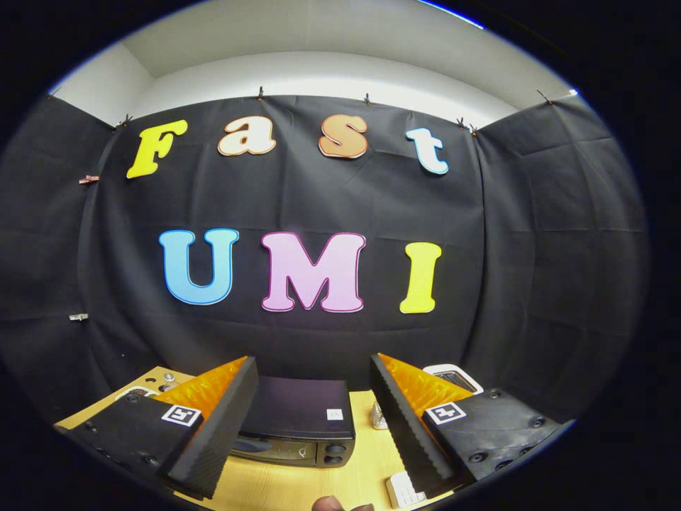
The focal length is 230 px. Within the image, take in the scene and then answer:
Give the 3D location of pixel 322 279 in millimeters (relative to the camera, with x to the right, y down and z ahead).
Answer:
(-61, 95, 783)

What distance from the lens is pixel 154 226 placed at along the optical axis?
2.345ft

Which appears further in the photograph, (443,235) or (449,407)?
(443,235)

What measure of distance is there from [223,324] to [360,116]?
117.0cm

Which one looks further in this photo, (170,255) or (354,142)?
(354,142)

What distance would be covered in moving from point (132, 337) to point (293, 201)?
3.205 ft

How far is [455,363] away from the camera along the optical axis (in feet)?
2.74

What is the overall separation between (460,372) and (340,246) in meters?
0.61

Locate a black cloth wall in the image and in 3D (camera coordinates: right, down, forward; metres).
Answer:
(312, 206), at (-0.097, -0.202, 0.807)

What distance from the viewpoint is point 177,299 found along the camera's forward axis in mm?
712

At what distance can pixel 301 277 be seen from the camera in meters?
0.78

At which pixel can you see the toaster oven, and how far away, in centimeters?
[296, 420], 31.5 centimeters

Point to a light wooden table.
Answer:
[291, 482]

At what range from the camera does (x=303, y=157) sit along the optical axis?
2.691 ft

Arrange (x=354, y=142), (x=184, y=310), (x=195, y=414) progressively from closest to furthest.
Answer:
(x=195, y=414), (x=184, y=310), (x=354, y=142)

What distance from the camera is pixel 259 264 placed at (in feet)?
2.51

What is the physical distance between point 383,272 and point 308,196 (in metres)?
0.41

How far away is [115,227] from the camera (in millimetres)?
670

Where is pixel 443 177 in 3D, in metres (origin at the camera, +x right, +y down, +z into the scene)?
(0.461, -0.396, 0.904)

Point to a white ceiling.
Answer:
(312,35)

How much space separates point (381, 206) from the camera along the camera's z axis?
0.84 metres
